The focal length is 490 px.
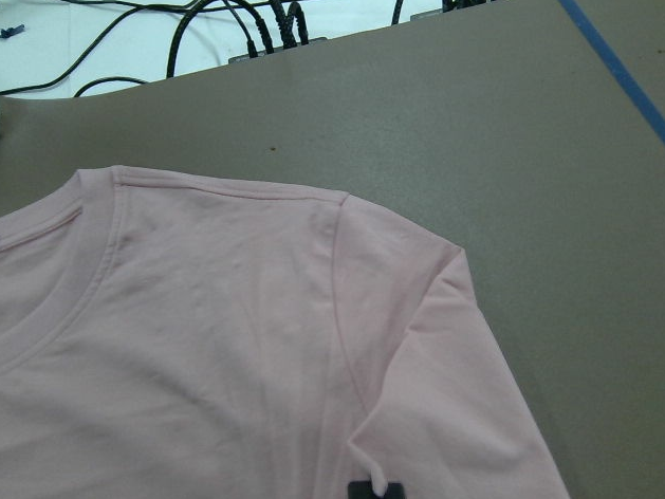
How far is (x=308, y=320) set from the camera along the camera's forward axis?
23.2 cm

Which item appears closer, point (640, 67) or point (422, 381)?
point (422, 381)

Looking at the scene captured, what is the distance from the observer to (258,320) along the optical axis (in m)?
0.23

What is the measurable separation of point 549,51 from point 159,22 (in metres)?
0.39

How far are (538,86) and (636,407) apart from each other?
0.618 ft

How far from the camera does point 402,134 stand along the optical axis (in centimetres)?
28.4

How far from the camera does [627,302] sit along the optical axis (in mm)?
228

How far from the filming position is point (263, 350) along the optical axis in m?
0.23

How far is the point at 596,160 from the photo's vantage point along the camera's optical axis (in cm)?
26.7

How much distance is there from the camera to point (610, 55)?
0.30m

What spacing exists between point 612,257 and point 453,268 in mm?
78

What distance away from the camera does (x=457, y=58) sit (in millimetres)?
310

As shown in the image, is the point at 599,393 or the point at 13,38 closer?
the point at 599,393

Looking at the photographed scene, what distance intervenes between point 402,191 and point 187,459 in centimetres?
16.6

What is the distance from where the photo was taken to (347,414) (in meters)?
0.21

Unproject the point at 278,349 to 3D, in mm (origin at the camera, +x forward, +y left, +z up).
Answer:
(226, 25, -46)

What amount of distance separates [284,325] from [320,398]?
3.8 cm

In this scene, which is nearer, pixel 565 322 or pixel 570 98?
pixel 565 322

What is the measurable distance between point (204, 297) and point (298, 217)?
6.3cm

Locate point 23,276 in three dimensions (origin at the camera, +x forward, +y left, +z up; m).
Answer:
(0.253, 0.160, -0.014)

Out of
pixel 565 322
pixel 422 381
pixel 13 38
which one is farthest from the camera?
pixel 13 38

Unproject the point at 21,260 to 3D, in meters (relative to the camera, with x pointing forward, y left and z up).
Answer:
(0.258, 0.164, -0.006)

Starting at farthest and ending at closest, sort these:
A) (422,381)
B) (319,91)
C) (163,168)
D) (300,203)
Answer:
(319,91) > (163,168) > (300,203) > (422,381)
